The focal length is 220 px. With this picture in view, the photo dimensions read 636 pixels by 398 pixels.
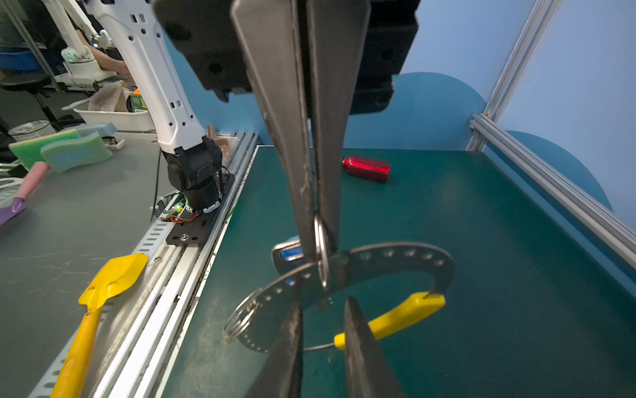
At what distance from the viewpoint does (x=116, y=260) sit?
0.378 m

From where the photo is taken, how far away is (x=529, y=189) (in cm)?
56.7

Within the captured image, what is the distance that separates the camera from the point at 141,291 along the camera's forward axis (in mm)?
352

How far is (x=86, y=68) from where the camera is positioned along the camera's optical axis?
3.449ft

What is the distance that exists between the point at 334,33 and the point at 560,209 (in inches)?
26.84

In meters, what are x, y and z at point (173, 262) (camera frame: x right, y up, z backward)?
(-0.255, -0.124, -0.392)

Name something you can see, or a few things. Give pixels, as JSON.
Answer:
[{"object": "blue plastic tag", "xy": [289, 252]}, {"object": "small silver ring", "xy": [321, 255]}]

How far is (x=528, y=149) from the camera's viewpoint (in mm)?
568

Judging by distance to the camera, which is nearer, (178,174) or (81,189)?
(178,174)

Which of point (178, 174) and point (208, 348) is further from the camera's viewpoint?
point (178, 174)

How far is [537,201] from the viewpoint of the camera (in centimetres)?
54.6

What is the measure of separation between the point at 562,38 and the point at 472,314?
2.036 feet

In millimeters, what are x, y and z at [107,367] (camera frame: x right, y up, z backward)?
(-265, -212, -280)

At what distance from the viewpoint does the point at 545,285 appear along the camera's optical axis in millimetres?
390

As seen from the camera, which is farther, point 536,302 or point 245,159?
point 245,159

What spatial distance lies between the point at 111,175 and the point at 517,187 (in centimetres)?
106.7

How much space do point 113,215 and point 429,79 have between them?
2.760 feet

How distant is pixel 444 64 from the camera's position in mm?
617
